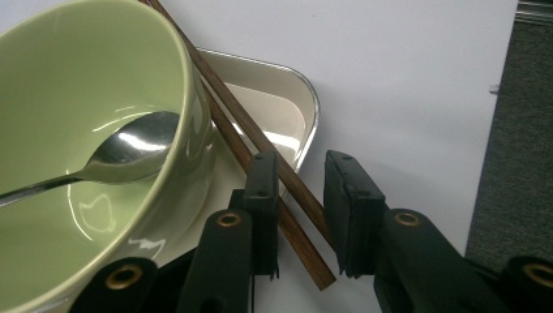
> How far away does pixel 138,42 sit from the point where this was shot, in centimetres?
12.6 cm
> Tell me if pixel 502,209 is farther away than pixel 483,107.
yes
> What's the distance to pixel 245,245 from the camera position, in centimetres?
6.0 cm
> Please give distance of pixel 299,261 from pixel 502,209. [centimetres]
78.0 cm
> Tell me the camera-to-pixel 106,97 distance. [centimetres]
15.1 cm
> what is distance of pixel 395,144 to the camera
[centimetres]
13.8 cm
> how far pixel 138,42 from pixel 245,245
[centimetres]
11.0 cm
